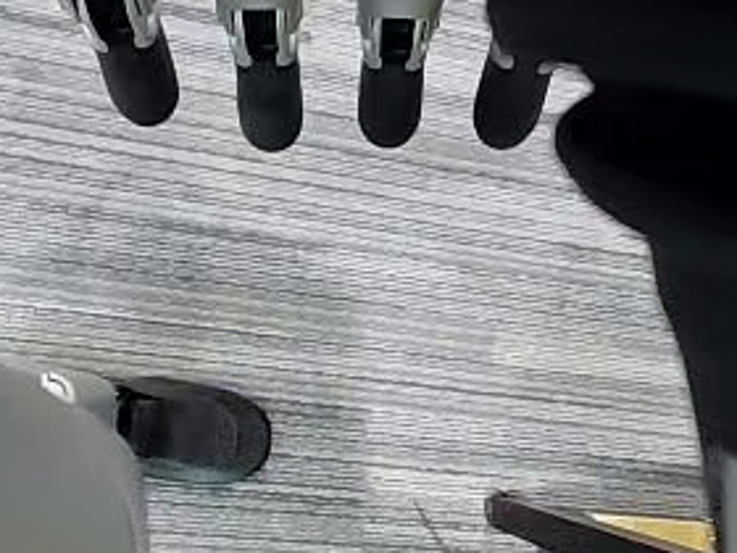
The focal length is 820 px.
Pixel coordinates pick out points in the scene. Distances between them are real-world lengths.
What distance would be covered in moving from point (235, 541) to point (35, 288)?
0.216 meters

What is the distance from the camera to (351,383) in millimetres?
586

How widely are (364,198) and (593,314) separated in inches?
7.91

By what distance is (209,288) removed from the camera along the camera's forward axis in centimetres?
56.6

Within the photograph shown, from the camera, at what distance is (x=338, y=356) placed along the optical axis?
0.586 metres

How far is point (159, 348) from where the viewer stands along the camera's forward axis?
0.550 meters

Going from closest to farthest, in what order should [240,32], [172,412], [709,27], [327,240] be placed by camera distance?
[709,27] < [240,32] < [172,412] < [327,240]

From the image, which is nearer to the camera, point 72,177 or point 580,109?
point 580,109

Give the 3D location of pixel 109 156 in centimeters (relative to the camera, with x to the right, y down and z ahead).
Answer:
(-17.9, -8.3, 56.0)

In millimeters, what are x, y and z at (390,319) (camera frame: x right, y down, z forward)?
(16, 32, 601)

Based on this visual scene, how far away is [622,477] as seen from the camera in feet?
2.083

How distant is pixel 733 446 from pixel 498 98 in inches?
4.79

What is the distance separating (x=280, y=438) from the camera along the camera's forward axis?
565 mm

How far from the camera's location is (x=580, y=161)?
0.072m

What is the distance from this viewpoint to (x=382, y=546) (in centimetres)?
57.7

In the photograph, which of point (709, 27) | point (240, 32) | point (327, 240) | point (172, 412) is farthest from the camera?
point (327, 240)

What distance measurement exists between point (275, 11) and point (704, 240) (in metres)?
0.119

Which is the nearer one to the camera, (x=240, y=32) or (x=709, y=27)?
(x=709, y=27)

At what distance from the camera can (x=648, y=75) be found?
59 mm

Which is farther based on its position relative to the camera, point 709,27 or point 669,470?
point 669,470

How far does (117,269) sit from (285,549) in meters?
0.223

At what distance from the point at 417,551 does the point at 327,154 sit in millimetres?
294

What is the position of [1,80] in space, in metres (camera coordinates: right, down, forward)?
(-0.249, -0.133, 0.547)
